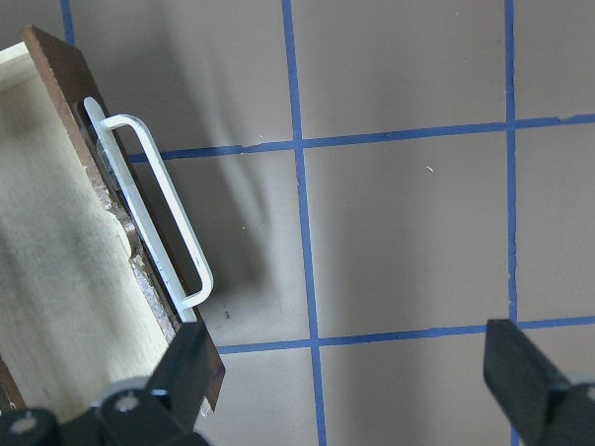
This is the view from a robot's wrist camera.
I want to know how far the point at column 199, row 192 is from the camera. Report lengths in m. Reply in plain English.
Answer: That's 0.527m.
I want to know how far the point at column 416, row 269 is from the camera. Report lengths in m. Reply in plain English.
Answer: That's 0.536m.
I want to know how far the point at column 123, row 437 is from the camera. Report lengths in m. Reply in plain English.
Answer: That's 0.090m.
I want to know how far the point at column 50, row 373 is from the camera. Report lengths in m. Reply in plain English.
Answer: That's 0.480m.
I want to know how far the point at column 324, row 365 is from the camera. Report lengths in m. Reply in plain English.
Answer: That's 0.558m.
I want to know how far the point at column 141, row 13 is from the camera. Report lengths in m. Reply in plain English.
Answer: That's 0.496m.
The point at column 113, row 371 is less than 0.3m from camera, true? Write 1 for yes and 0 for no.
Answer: 0
